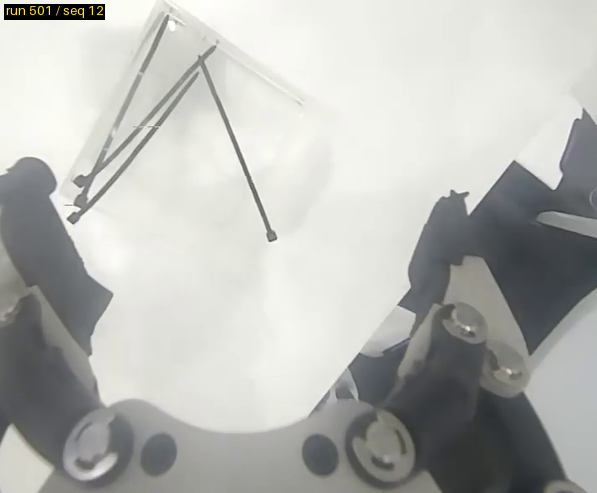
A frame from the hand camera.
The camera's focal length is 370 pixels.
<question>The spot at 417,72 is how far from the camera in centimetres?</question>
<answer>20.4</answer>
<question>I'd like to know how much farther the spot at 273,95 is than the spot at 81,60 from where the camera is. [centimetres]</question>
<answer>3.4</answer>
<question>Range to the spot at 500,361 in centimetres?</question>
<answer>9.3</answer>
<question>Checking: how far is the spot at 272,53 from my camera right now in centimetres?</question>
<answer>17.7</answer>
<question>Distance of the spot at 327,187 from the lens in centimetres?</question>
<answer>22.4</answer>
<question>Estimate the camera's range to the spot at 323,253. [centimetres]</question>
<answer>24.7</answer>
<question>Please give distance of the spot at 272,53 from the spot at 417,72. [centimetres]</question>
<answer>8.2</answer>
